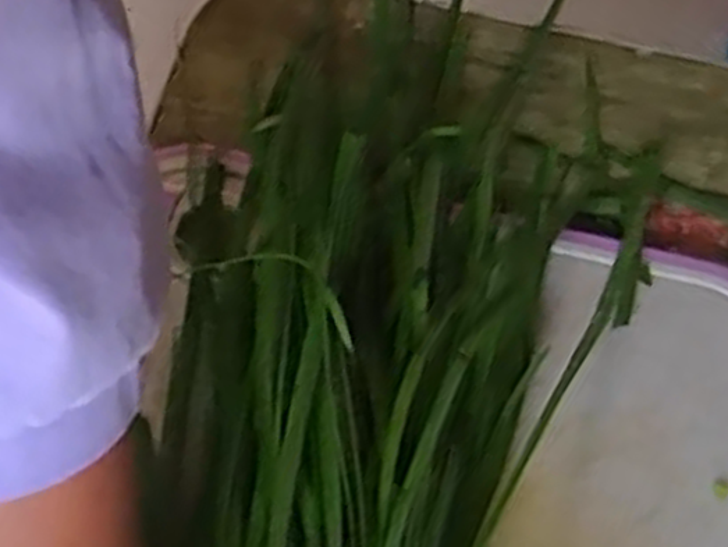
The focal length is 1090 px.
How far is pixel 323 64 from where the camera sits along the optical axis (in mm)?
431

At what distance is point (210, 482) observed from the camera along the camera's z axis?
0.373 metres

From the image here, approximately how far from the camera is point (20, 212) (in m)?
0.225

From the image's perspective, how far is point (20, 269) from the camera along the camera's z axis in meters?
0.229

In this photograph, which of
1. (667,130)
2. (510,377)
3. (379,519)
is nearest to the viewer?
(379,519)

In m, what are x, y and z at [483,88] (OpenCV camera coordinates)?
(0.048, -0.074, 0.436)

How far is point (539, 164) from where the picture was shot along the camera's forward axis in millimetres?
419

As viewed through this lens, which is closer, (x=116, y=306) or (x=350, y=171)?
(x=116, y=306)

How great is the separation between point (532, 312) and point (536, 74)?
4.08 inches

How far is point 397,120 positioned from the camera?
0.415m

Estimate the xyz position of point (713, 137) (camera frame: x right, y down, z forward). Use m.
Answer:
(0.135, -0.053, 0.417)

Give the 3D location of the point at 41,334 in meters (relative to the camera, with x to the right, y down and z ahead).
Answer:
(-0.071, 0.014, 0.243)

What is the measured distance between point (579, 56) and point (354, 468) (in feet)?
0.638

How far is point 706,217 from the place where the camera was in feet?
1.342

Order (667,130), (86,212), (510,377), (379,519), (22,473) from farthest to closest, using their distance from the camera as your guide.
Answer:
(667,130) → (510,377) → (379,519) → (22,473) → (86,212)

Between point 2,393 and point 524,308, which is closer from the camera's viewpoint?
point 2,393

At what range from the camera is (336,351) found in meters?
0.361

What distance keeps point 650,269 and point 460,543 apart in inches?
4.83

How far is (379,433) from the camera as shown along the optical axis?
354mm

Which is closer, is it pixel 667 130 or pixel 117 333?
pixel 117 333

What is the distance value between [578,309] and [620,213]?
0.046 metres

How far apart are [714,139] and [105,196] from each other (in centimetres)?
26.1

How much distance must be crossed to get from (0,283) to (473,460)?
19.2cm
